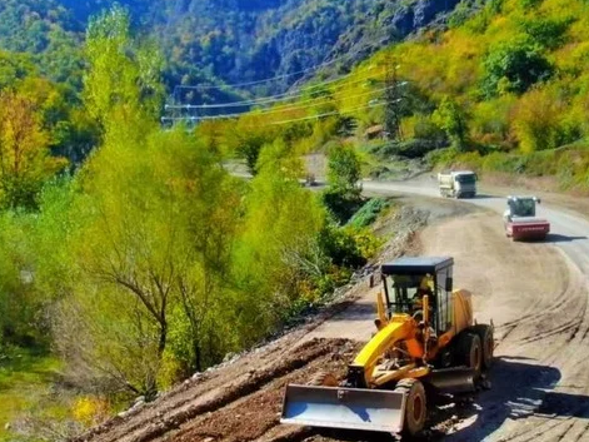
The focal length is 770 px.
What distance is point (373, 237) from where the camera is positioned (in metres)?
41.0

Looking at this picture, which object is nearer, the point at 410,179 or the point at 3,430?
the point at 3,430

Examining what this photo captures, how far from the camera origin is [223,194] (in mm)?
26272

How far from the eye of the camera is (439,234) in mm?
37191

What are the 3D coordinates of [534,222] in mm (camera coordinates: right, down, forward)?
(9947, 89, 33568)

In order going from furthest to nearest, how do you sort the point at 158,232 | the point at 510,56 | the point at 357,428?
the point at 510,56 → the point at 158,232 → the point at 357,428

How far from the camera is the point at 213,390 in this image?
15486 millimetres

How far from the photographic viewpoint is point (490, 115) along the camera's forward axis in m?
74.1

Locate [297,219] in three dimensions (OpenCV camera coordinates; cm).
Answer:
(7, -4, 3013)

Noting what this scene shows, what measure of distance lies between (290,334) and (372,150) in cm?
5736

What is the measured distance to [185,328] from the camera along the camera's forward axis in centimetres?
2483

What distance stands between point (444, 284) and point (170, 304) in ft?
43.0

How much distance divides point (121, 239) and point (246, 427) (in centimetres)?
1230

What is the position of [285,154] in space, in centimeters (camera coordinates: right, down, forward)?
(-66, -456, 5393)

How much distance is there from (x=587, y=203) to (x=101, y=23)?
28235 millimetres

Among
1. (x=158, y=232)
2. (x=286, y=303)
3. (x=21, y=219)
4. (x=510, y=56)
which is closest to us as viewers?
(x=158, y=232)

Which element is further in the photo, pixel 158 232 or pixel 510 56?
pixel 510 56

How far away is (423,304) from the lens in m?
13.3

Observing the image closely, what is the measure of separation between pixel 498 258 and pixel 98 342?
50.0 ft

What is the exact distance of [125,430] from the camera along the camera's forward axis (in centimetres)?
1379

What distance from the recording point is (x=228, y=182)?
27.2 metres

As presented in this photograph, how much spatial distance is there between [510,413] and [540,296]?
34.3 ft

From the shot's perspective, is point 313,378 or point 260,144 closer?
point 313,378
